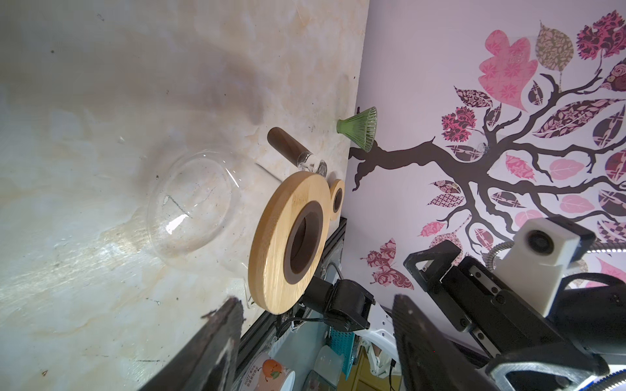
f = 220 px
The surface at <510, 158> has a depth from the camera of 21.7 in.
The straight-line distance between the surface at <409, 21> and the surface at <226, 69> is 23.0 in.
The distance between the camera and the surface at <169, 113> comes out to 6.9 in.
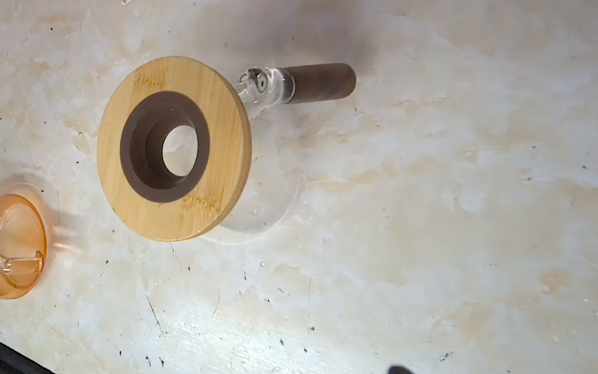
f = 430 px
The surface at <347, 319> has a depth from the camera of 13.2 in.
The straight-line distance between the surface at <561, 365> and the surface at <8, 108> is 20.2 in.
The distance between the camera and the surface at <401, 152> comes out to 12.9 in.
